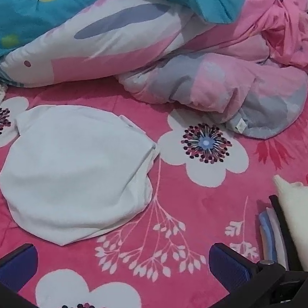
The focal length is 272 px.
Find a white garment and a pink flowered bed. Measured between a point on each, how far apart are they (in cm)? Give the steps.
White garment: at (76, 173), depth ~ 51.4 cm
Pink flowered bed: at (199, 209), depth ~ 55.3 cm
Difference in the image plane ~ 25.9 cm
Depth difference = 55.3 - 51.4 = 3.9 cm
Straight-line distance = sqrt(difference in the image plane**2 + depth difference**2) = sqrt(25.9**2 + 3.9**2) = 26.2 cm
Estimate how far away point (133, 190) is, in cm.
51.6
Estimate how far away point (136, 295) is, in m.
0.459
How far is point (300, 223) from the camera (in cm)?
40.7
